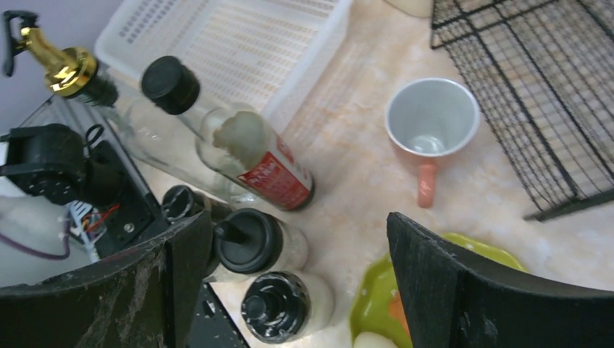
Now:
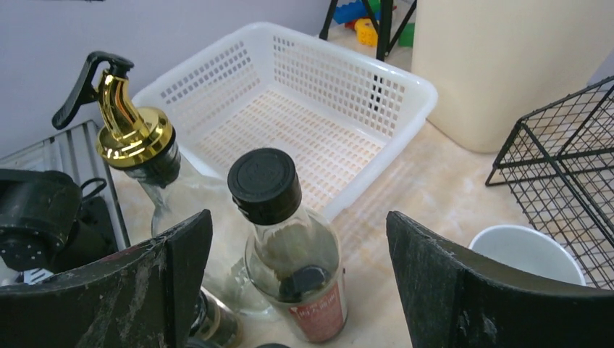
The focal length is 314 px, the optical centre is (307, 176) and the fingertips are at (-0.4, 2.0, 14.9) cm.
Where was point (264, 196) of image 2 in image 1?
[165, 92]
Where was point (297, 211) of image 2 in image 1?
[201, 99]
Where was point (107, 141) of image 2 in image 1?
[51, 78]
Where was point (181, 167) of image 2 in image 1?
[119, 88]
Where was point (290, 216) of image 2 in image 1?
[196, 103]
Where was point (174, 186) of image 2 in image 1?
[126, 106]
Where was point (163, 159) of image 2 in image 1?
[97, 83]
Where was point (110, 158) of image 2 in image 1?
[56, 90]
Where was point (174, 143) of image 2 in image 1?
[100, 69]
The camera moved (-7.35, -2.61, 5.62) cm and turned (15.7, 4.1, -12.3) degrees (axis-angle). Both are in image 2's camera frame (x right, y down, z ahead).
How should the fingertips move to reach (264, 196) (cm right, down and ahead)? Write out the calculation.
Match in image 1: (165, 92)
Lens distortion: small
Without the rotation = (165, 92) rotated by (-15.7, -4.1, 12.3) degrees = (157, 148)
Parallax in x = 157 - 264 = -107 px
Pixels from centre = 157 - 307 = -150 px
Depth = (focal length × move right - pixels from centre × move ahead) / parallax = (314 × (-7.35) - (-150) × 5.62) / (-107) = (-2307.9 - (-843)) / (-107) = -1464.9 / (-107) = 13.7 cm
Right of the camera = (x - centre x) × depth / focal length = (264 - 307) × 13.7 / 314 = -1.9 cm
Down from the camera = (y - centre y) × depth / focal length = (196 - 176) × 13.7 / 314 = 0.9 cm
Offset = (right, down, depth) - fingertips = (-1.9, 0.9, 13.7) - (-0.4, 2.0, 14.9) = (-1.5, -1.1, -1.2) cm
Would the fingertips close on that exact spot? maybe
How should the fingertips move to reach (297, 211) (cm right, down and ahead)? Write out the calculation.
Match in image 1: (201, 99)
Lens distortion: small
Without the rotation = (201, 99) rotated by (-15.7, -4.1, 12.3) degrees = (190, 162)
Parallax in x = 190 - 297 = -107 px
Pixels from centre = 190 - 307 = -117 px
Depth = (focal length × move right - pixels from centre × move ahead) / parallax = (314 × (-7.35) - (-117) × 5.62) / (-107) = (-2307.9 - (-657.54)) / (-107) = -1650.36 / (-107) = 15.4 cm
Right of the camera = (x - centre x) × depth / focal length = (297 - 307) × 15.4 / 314 = -0.5 cm
Down from the camera = (y - centre y) × depth / focal length = (211 - 176) × 15.4 / 314 = 1.7 cm
Offset = (right, down, depth) - fingertips = (-0.5, 1.7, 15.4) - (-0.4, 2.0, 14.9) = (-0.1, -0.3, 0.5) cm
Would the fingertips close on that exact spot? maybe
